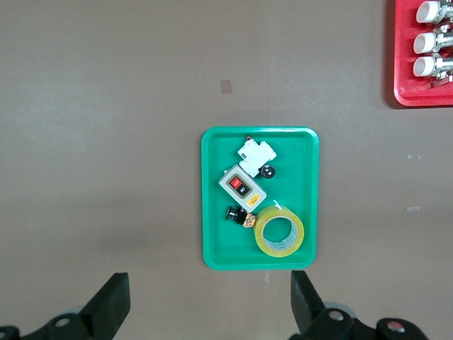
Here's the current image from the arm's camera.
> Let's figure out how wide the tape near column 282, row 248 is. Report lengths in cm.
around 11.7 centimetres
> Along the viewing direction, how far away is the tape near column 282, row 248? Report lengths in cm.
around 62.5 centimetres
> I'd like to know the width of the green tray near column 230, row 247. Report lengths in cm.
around 26.1 centimetres
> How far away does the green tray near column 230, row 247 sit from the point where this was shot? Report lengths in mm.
around 660 millimetres
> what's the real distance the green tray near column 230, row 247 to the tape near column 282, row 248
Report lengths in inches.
around 4.8 inches
